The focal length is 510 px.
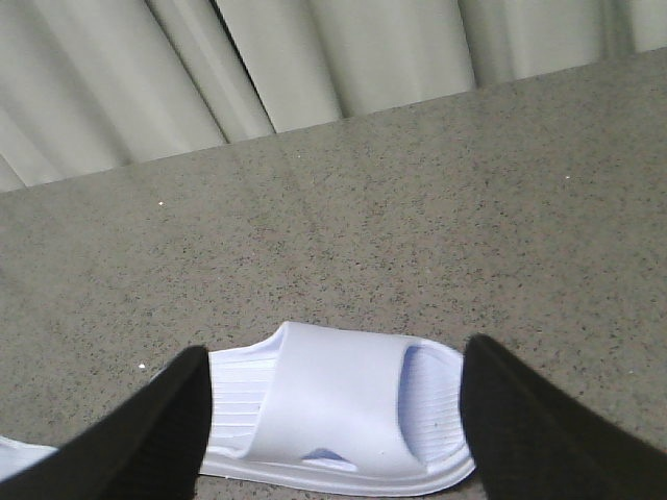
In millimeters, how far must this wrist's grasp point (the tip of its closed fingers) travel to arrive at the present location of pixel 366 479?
192

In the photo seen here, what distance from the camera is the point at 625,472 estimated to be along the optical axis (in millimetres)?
64

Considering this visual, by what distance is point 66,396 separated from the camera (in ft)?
1.408

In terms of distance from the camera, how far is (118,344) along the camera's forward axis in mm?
460

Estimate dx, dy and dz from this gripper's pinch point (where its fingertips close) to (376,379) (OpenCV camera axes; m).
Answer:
(0.022, 0.049, 0.177)

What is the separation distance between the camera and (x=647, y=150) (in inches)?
17.10

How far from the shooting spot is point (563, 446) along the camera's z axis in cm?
7.1

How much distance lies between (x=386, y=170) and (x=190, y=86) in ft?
1.018

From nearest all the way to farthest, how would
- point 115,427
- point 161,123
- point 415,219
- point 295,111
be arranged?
point 115,427
point 415,219
point 295,111
point 161,123

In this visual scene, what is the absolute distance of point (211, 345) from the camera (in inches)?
16.62

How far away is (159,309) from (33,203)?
425mm

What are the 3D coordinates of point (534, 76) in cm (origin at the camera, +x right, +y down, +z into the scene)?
(22.6, -18.7, 59.1)

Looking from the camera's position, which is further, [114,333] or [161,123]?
[161,123]

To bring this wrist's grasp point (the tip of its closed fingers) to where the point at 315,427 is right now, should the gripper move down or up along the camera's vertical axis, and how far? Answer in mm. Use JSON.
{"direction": "down", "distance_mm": 71}

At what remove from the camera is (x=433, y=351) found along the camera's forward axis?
0.323 meters

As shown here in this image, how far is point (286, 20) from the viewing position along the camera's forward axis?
59.5cm

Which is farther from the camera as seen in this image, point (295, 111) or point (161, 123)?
point (161, 123)

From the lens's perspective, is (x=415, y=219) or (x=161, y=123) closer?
(x=415, y=219)

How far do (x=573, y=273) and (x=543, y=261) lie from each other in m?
0.023

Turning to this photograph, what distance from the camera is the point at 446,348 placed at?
31.7cm

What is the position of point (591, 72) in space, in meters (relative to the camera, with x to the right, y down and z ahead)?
(0.275, -0.180, 0.557)

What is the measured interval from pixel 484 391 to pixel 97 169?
2.625 ft

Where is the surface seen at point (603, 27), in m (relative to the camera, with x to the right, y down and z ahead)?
(0.291, -0.231, 0.561)

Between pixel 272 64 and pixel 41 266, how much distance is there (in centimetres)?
36.9

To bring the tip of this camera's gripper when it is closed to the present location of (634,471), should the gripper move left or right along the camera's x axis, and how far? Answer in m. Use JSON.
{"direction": "right", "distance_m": 0.036}

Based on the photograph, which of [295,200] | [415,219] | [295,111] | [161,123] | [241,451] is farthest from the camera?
[161,123]

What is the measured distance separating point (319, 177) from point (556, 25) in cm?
30.5
